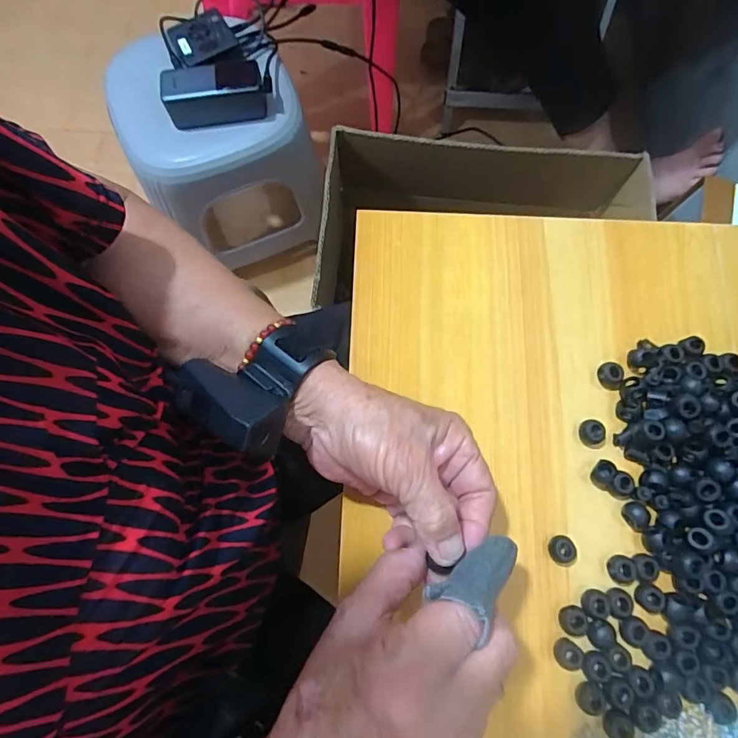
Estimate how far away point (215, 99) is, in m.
0.599
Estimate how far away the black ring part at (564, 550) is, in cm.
31.6
